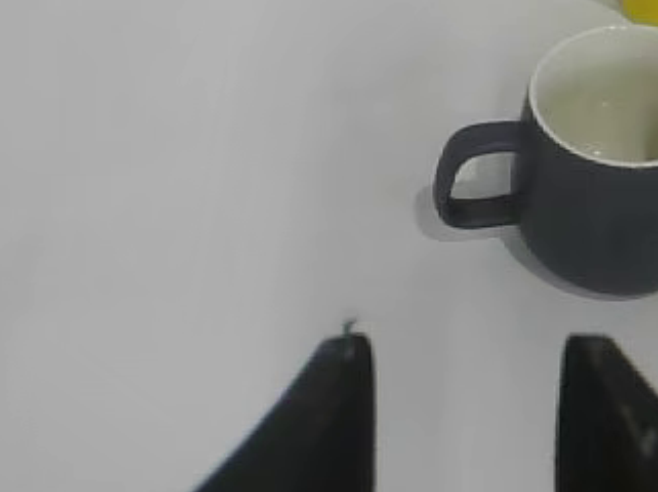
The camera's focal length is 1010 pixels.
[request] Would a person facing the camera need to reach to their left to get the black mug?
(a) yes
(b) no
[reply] a
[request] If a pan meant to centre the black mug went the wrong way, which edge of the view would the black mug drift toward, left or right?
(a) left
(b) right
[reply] b
